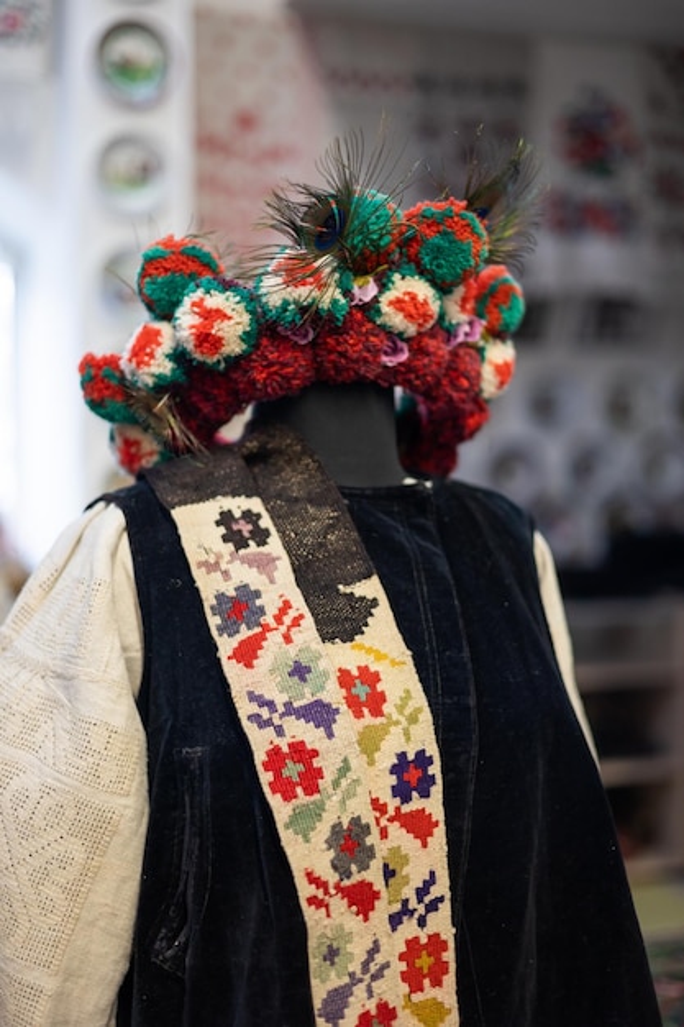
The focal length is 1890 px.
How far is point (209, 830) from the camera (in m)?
1.563
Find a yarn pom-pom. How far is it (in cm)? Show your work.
Pixel: (445, 241)
Opposite edges: (424, 204), (465, 278)
Size in the image = √((465 - 424)² + (278 - 204)²) = 85 px
Real size ≈ 7.4 cm
Distance = focal length · real size / size in the image = 1890 · 7.4 / 85 = 164.5 cm
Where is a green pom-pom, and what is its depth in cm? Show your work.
Pixel: (173, 273)
Opposite edges: (145, 304), (199, 243)
Size in the image = √((199 - 145)² + (304 - 243)²) = 81 px
Real size ≈ 7.2 cm
Distance = focal length · real size / size in the image = 1890 · 7.2 / 81 = 168.0 cm
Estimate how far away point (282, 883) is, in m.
1.565
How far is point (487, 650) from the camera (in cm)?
169.7
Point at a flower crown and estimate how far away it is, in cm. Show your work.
Pixel: (328, 314)
Opposite edges: (82, 389), (525, 245)
Size in the image = √((525 - 82)² + (389 - 245)²) = 466 px
Real size ≈ 41.1 cm
Distance = focal length · real size / size in the image = 1890 · 41.1 / 466 = 166.7 cm
